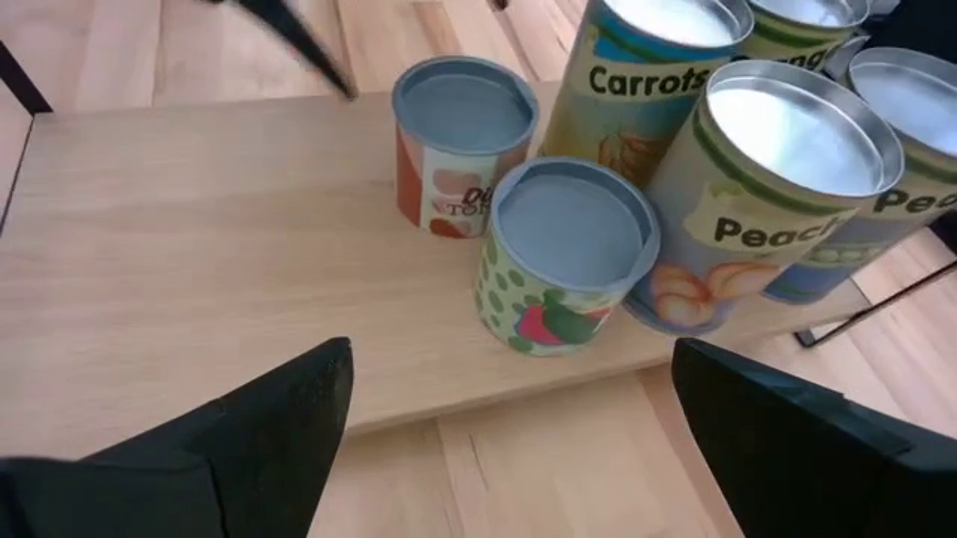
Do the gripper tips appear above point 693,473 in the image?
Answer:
Yes.
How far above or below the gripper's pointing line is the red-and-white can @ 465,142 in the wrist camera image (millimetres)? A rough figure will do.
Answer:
Up by 35 mm.
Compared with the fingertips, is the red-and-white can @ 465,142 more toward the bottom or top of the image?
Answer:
Top.
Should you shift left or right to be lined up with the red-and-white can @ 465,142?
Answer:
Left.
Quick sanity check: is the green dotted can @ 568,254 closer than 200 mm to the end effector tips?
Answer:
Yes.
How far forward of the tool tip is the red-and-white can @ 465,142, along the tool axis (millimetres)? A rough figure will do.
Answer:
Around 117 mm.
